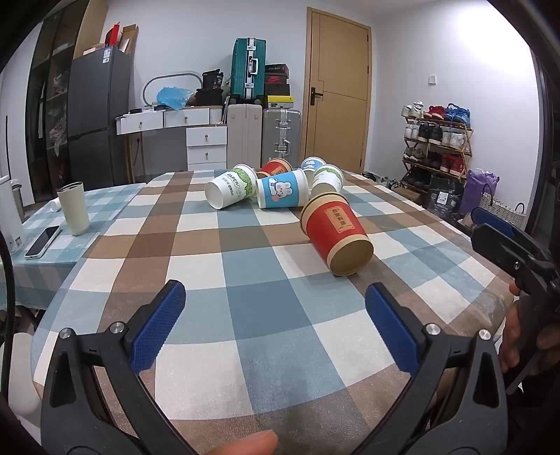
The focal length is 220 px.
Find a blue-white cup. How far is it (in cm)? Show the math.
Position in the image: (280, 190)
Edge pixels: (256, 191), (308, 187)
Apparent size = sqrt((308 - 256)**2 + (191 - 187)**2) = 52 px
Actual size ~ 9.0 cm
Depth = focal length * actual size / apparent size = 220 * 9.0 / 52 = 38.1 cm
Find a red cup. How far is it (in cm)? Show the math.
Position in the image: (329, 222)
Edge pixels: (315, 248), (357, 219)
Apparent size = sqrt((357 - 315)**2 + (248 - 219)**2) = 51 px
Actual size ~ 5.8 cm
Depth = focal length * actual size / apparent size = 220 * 5.8 / 51 = 25.0 cm
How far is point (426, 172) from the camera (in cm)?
165.0
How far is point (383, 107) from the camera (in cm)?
232.0
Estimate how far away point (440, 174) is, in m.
1.435
